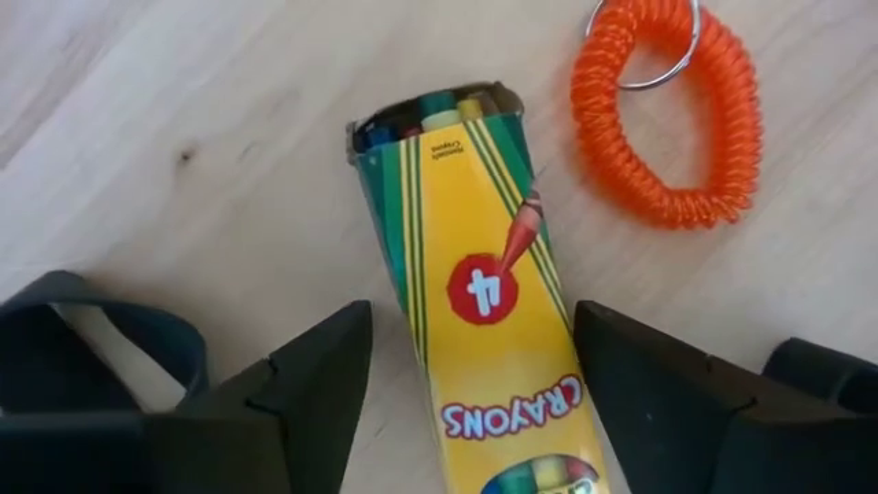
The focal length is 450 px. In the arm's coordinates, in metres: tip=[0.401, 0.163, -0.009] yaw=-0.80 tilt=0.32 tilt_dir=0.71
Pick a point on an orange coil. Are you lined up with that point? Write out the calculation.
Orange coil: at (653, 21)
Spot straight below the gripper: (480, 320)
Offset right in the image ≈ 0.039 m
Offset up in the image ≈ 0.070 m
Image right, in the arm's axes = (cos(yaw), sin(yaw)) = (cos(-0.80), sin(-0.80)) = (0.697, -0.717)
Image up, in the arm's axes = (-sin(yaw), cos(yaw)) = (0.717, 0.697)
Move = offset right · image right + offset up · image up = 0.039 · (0.697, -0.717) + 0.070 · (0.717, 0.697) = (0.077, 0.021) m
Target = tip + move = (0.401, 0.163) + (0.077, 0.021) = (0.478, 0.184) m
Distance to move = √(0.077² + 0.021²) = 0.080 m
Lined up (within 0.02 m)? 0.080 ≥ 0.02, so no
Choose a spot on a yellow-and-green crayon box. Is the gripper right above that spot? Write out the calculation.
Yellow-and-green crayon box: at (436, 150)
Spot straight below the gripper: (480, 320)
Offset right in the image ≈ -0.011 m
Offset up in the image ≈ 0.039 m
Image right, in the arm's axes = (cos(yaw), sin(yaw)) = (cos(-0.80), sin(-0.80)) = (0.697, -0.717)
Image up, in the arm's axes = (-sin(yaw), cos(yaw)) = (0.717, 0.697)
Move = offset right · image right + offset up · image up = -0.011 · (0.697, -0.717) + 0.039 · (0.717, 0.697) = (0.020, 0.035) m
Target = tip + move = (0.401, 0.163) + (0.020, 0.035) = (0.421, 0.198) m
Distance to move = √(0.020² + 0.035²) = 0.040 m
Lined up (within 0.02 m)? 0.040 ≥ 0.02, so no
